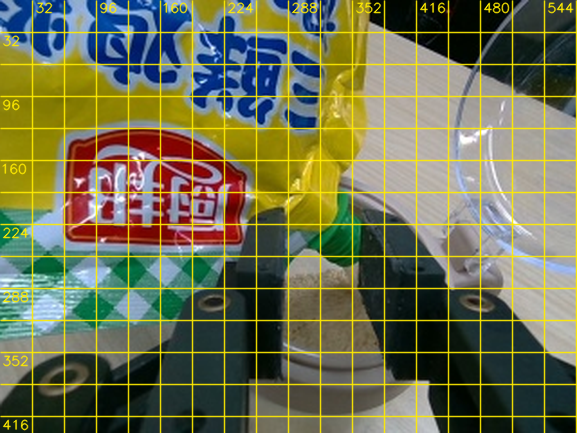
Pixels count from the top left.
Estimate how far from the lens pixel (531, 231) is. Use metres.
About 0.12 m
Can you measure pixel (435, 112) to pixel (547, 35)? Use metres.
About 0.30 m
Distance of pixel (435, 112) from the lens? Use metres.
About 0.40 m
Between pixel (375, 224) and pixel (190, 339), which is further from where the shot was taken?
Pixel (375, 224)
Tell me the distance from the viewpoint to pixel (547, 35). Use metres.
About 0.11 m
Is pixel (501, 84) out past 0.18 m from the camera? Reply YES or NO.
NO
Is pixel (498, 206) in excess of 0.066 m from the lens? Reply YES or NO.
YES
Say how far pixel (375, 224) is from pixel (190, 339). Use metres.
About 0.05 m
